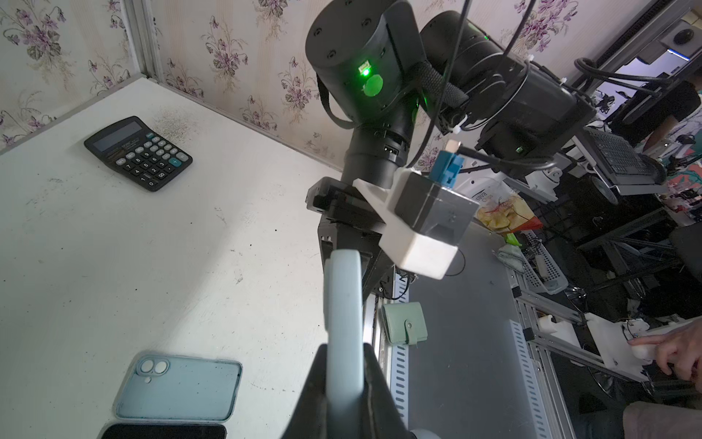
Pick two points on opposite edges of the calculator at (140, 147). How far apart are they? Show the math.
Real span ≈ 11.8 cm
Edge pixels: (122, 174), (153, 130)
Apparent span = √((153 − 122)² + (174 − 130)²) = 54 px
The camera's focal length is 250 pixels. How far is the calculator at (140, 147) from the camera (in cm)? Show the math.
Distance from the camera = focal length × real span ÷ apparent span = 250 × 11.8 ÷ 54 = 54.6 cm
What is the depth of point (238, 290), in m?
0.473
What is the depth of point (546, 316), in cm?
75.7
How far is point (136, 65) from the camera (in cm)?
69.3
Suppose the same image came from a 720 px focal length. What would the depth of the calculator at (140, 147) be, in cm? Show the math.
Distance from the camera = focal length × real span ÷ apparent span = 720 × 11.8 ÷ 54 = 157.3 cm
